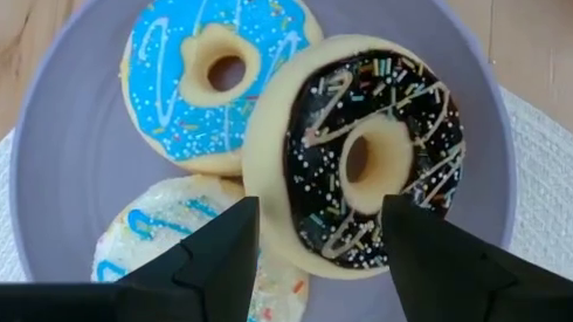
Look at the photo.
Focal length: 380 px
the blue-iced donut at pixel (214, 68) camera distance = 16 centimetres
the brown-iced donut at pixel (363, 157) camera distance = 13 centimetres
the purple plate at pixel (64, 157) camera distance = 16 centimetres
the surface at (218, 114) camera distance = 14 centimetres
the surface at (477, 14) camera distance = 16 centimetres
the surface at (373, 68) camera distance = 11 centimetres
